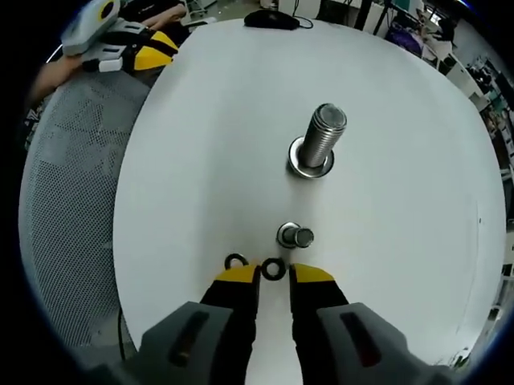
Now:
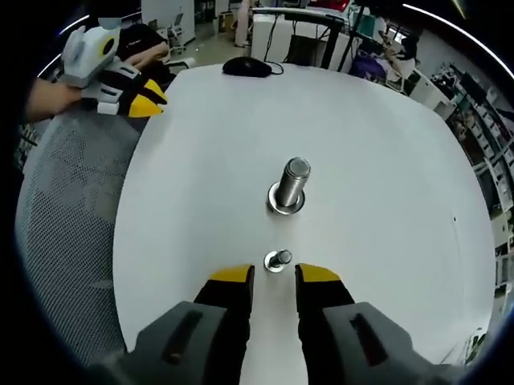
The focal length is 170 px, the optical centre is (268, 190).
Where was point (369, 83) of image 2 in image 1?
[405, 53]
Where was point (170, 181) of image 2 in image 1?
[178, 135]
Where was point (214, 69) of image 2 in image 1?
[235, 22]
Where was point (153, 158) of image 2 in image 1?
[162, 111]
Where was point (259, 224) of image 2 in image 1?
[277, 187]
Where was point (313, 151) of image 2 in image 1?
[346, 109]
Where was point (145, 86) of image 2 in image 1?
[152, 38]
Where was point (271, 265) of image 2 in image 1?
[285, 241]
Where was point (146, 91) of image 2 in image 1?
[153, 43]
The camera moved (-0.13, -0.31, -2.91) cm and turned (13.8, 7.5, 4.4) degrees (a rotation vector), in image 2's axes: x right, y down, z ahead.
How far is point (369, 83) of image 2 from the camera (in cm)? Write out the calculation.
Same point in image 1: (405, 53)
Lens distortion: too large to triangulate
Depth: about 40.0 cm
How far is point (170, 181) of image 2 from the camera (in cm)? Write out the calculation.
Same point in image 1: (178, 135)
Lens distortion: too large to triangulate
Depth: about 18.2 cm
